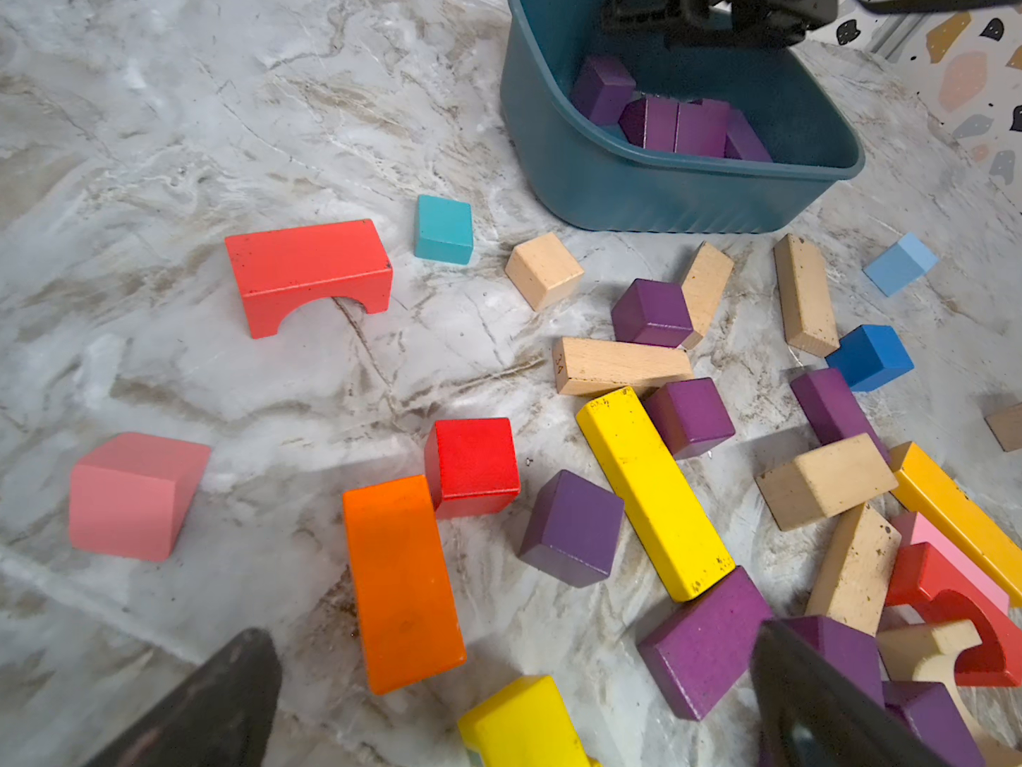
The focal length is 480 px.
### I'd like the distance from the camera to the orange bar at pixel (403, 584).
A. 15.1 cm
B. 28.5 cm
A

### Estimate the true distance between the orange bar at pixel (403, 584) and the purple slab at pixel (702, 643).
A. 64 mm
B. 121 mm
B

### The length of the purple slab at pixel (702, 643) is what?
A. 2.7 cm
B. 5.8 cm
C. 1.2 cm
B

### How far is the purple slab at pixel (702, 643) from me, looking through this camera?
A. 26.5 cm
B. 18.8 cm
B

